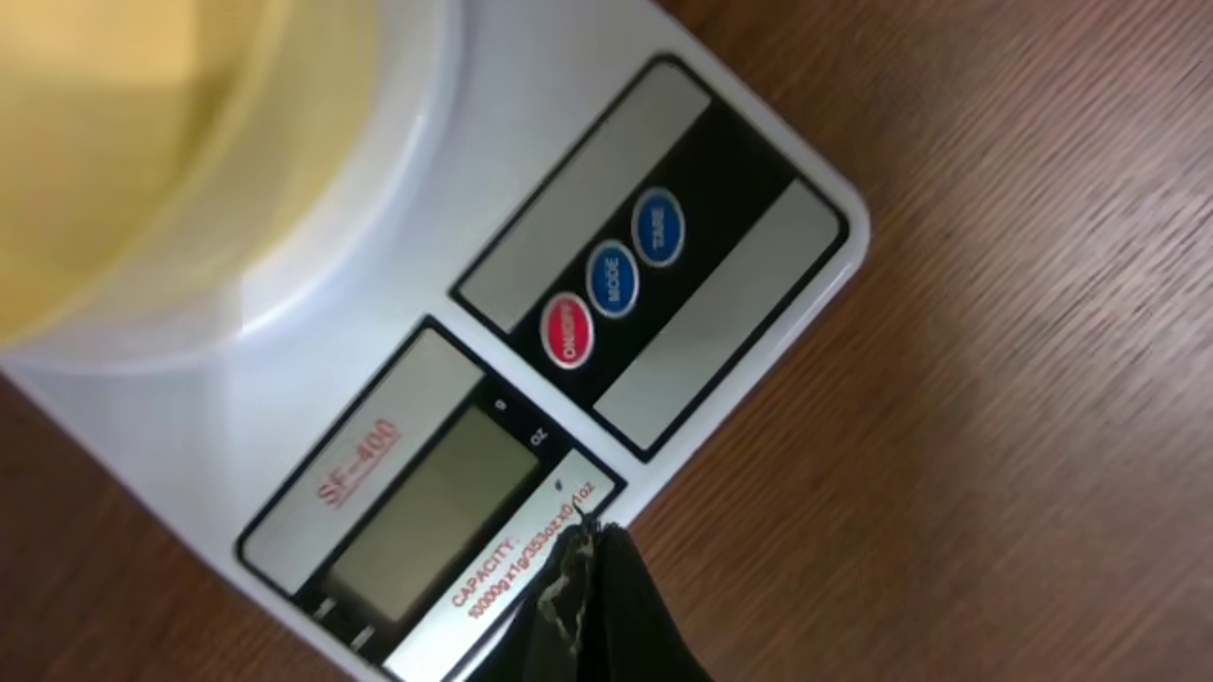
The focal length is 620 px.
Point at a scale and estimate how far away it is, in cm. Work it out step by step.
Pixel: (760, 247)
Edges: (201, 558), (707, 52)
Span in the image = sqrt((707 - 201)**2 + (558 - 52)**2) = 716 px
True span ~ 15.3 cm
Depth = focal length * true span / span in the image = 620 * 15.3 / 716 = 13.2 cm
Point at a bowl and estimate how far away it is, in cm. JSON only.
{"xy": [131, 131], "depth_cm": 11.3}
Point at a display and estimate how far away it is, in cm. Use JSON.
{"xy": [427, 521], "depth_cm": 13.3}
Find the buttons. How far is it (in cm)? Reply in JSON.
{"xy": [607, 285], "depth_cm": 12.9}
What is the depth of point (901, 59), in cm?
14.4
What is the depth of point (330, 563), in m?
0.133
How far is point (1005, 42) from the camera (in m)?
0.143
